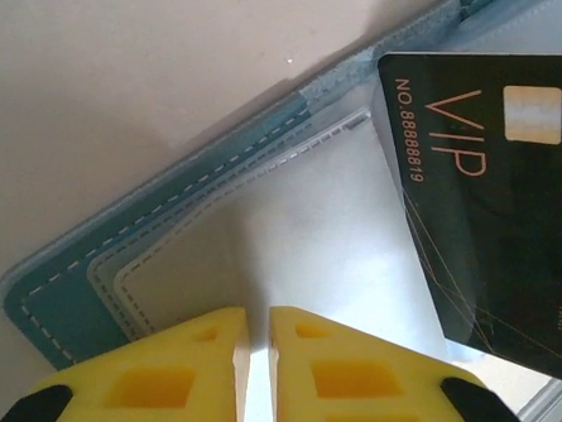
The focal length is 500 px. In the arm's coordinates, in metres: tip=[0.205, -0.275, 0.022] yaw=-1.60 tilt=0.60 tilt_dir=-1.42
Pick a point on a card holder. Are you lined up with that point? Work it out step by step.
Card holder: at (53, 298)
Going straight down, the gripper lands at: (246, 322)
Gap right in the picture ≈ -0.032 m
Gap up in the picture ≈ 0.015 m
Picture right, in the arm's axes = (cos(yaw), sin(yaw)) = (cos(-1.60), sin(-1.60)) = (-0.029, -1.000)
Picture up, in the arm's axes = (-sin(yaw), cos(yaw)) = (1.000, -0.029)
Move = gap right × picture right + gap up × picture up = -0.032 × (-0.029, -1.000) + 0.015 × (1.000, -0.029) = (0.016, 0.032) m
Goal = tip + move = (0.205, -0.275) + (0.016, 0.032) = (0.221, -0.243) m
Length of the move = √(0.016² + 0.032²) = 0.036 m
Lined up (within 0.02 m)? 0.036 ≥ 0.02, so no
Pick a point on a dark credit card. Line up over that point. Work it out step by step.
Dark credit card: at (522, 152)
Going straight down, the gripper lands at: (246, 322)
Gap right in the picture ≈ 0.039 m
Gap up in the picture ≈ 0.034 m
Picture right, in the arm's axes = (cos(yaw), sin(yaw)) = (cos(-1.60), sin(-1.60)) = (-0.029, -1.000)
Picture up, in the arm's axes = (-sin(yaw), cos(yaw)) = (1.000, -0.029)
Move = gap right × picture right + gap up × picture up = 0.039 × (-0.029, -1.000) + 0.034 × (1.000, -0.029) = (0.033, -0.040) m
Goal = tip + move = (0.205, -0.275) + (0.033, -0.040) = (0.238, -0.315) m
Length of the move = √(0.033² + (-0.040)²) = 0.052 m
Lined up already (within 0.02 m)? 0.052 ≥ 0.02, so no
